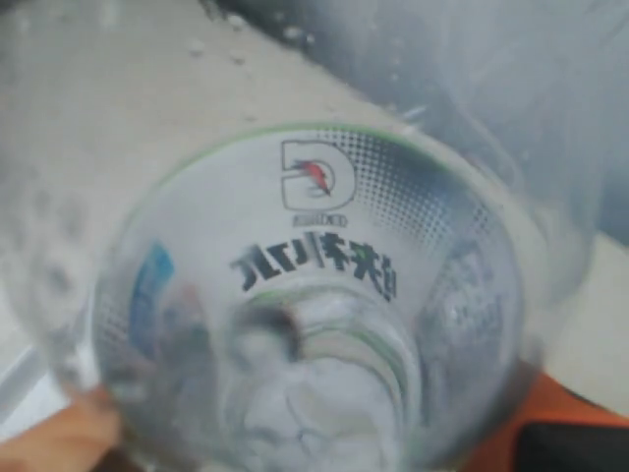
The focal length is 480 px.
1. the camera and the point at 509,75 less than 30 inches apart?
yes
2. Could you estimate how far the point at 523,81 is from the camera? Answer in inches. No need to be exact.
19
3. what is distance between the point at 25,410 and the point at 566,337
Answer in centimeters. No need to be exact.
38
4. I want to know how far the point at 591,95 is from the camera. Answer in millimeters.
457
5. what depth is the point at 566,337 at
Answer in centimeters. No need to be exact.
38
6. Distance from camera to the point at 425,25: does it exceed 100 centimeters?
no
